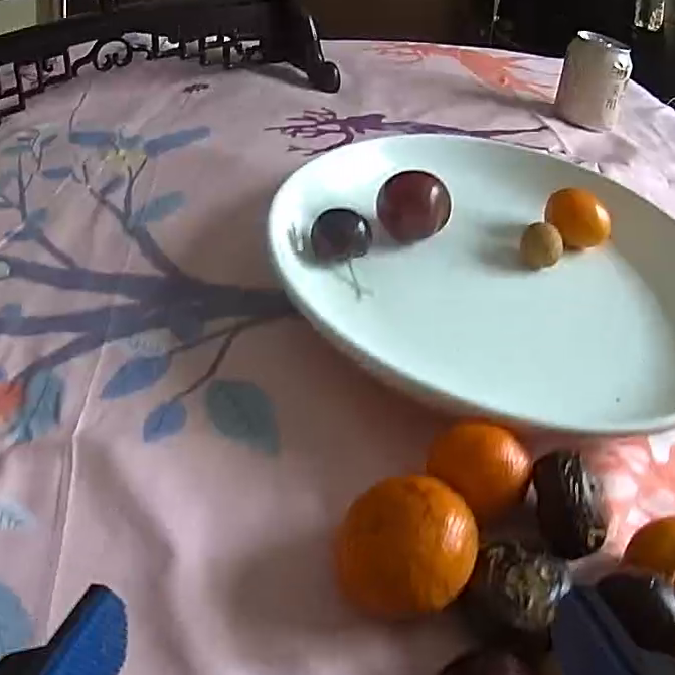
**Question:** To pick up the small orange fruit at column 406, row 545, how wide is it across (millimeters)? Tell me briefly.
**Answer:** Somewhere near 45 mm.

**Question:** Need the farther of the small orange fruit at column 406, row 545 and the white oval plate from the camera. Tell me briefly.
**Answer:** Probably the white oval plate.

